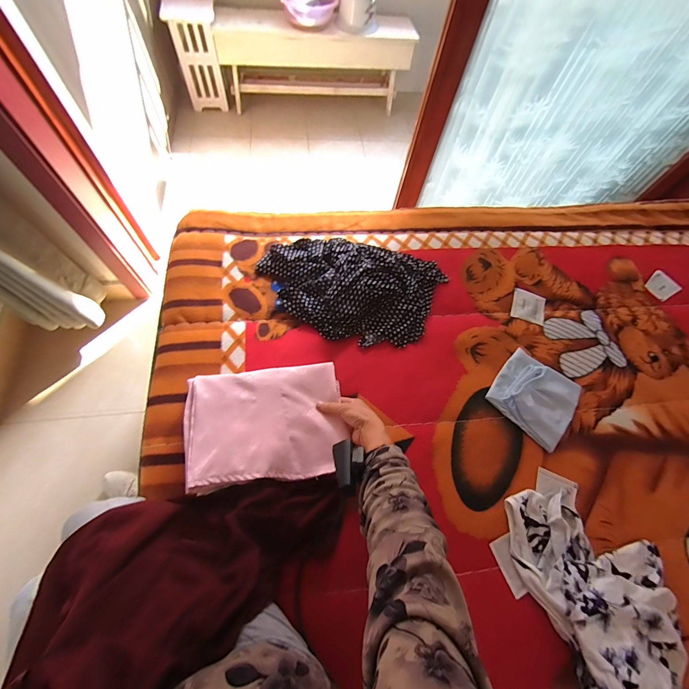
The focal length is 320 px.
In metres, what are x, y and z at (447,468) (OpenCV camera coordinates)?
(0.180, 0.217, 0.556)

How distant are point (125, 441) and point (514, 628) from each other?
101.5cm

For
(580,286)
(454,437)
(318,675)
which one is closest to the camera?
(318,675)

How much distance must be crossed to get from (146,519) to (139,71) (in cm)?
173.6

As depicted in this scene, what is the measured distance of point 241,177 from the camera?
1.663 meters

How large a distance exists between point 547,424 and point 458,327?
0.248 meters

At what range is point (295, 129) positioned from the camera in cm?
176.1

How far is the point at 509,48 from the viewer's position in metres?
0.723

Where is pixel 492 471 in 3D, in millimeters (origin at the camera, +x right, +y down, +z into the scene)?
(262, 224, 560)

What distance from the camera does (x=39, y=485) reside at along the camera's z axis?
0.825 metres

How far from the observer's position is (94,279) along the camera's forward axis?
959 mm

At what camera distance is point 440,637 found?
221mm

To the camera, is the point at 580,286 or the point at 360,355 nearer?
the point at 360,355

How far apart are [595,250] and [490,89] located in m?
0.483

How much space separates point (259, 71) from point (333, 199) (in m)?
0.754

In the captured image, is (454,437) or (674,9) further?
(674,9)

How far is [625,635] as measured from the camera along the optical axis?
0.428 metres

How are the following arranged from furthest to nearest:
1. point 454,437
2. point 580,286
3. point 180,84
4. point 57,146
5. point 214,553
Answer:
point 180,84, point 57,146, point 580,286, point 454,437, point 214,553

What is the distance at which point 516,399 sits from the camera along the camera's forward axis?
1.961 ft

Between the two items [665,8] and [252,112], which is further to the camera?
[252,112]

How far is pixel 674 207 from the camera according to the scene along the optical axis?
2.889 feet

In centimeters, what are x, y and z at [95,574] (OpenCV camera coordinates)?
(-29.5, 27.3, 37.6)

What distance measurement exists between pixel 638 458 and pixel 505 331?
0.330 meters
